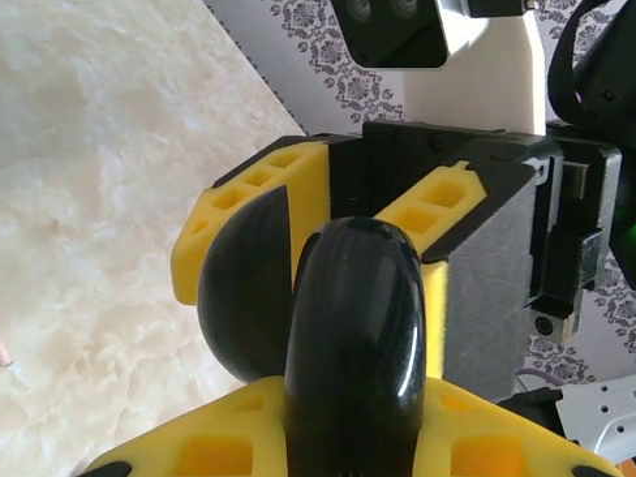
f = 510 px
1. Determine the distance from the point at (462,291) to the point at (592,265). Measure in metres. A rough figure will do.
0.06 metres.
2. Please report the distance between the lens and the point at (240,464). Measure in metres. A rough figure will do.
0.07 metres.
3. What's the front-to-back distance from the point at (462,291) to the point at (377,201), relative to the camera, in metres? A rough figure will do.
0.08 metres.
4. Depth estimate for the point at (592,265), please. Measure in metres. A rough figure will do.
0.14 metres.
